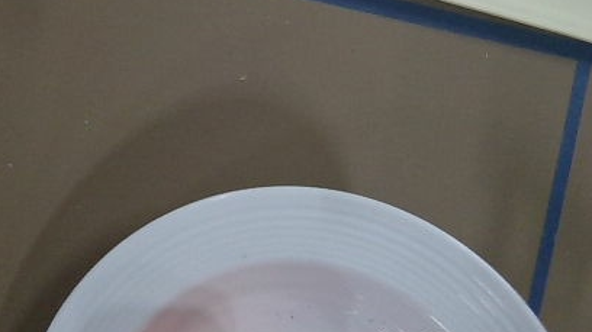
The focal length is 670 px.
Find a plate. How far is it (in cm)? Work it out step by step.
Pixel: (376, 324)
Edge pixels: (60, 309), (528, 309)
Apparent size = 528 - 60 = 468 px
True size ≈ 22.1 cm
Distance from the camera = focal length × true size / apparent size = 670 × 22.1 / 468 = 31.6 cm
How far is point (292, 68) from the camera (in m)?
0.315
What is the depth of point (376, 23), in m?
0.325
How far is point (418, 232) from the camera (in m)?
0.302
